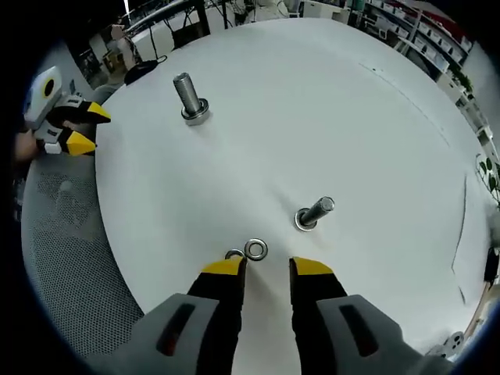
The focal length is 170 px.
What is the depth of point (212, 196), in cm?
15.4
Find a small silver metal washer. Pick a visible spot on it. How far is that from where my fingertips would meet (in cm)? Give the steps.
Where the fingertips would meet: at (273, 253), depth ≈ 12.8 cm
Small silver metal washer: at (252, 242), depth ≈ 13.7 cm
Ahead = object depth - fingertip depth = 13.7 - 12.8 = 0.9 cm
Right of the fingertips ≈ -1.7 cm
Down from the fingertips ≈ -0.7 cm
Straight-line distance = √(ahead² + right² + down²) = √(0.9² + (-1.7)² + (-0.7)²) = 2.0 cm
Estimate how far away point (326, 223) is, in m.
0.14
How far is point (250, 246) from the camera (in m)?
0.14
